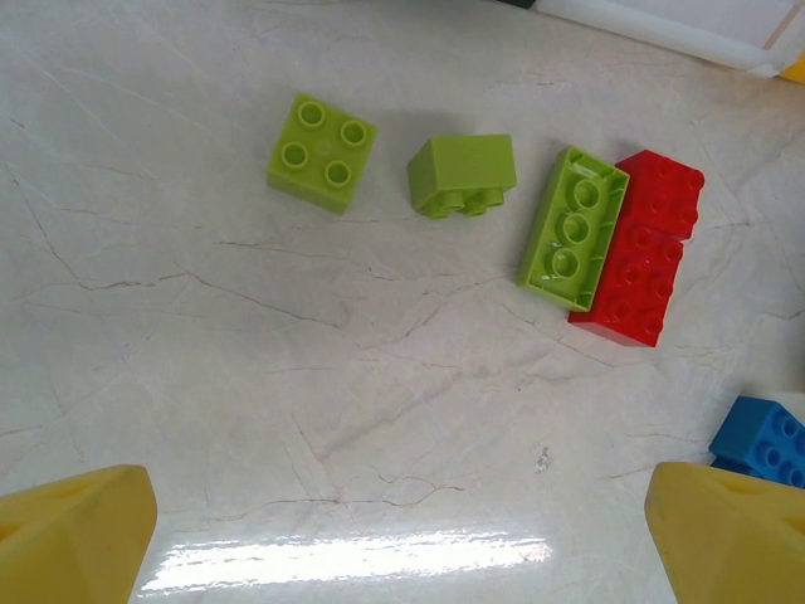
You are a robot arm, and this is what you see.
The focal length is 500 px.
1. Reply with right or left: which side of the lime green lego located at <580, 208> is the square lime brick located at <457, 173> on in the image? Answer in JSON.
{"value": "left"}
2. Along the gripper's pointing axis, does a displacement of 5 centimeters bring the fingertips beyond the plane level with the square lime brick located at <457, 173>? Answer in JSON.
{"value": false}
3. Should the gripper move down or up in the image if it needs to back off from the square lime brick located at <457, 173>? Answer in JSON.
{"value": "down"}
4. Is 20 centimeters of forward travel enough to carry the fingertips beyond the point where they line up with the lime green lego located at <580, 208>? Answer in JSON.
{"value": true}
